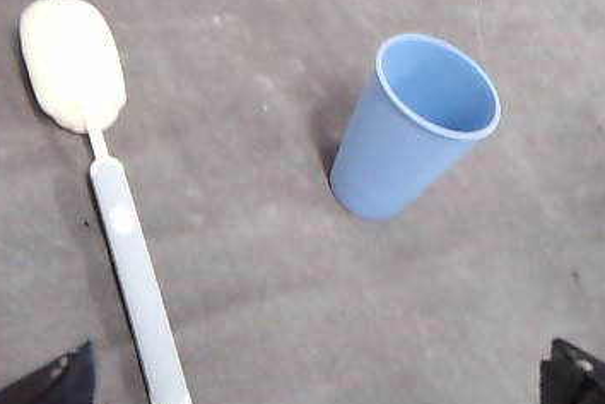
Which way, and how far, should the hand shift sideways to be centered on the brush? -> Probably 11.4 cm left.
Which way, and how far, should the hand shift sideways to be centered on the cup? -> Probably 5.3 cm right.
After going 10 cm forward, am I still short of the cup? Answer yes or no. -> yes
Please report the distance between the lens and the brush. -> 43.0 cm from the camera.
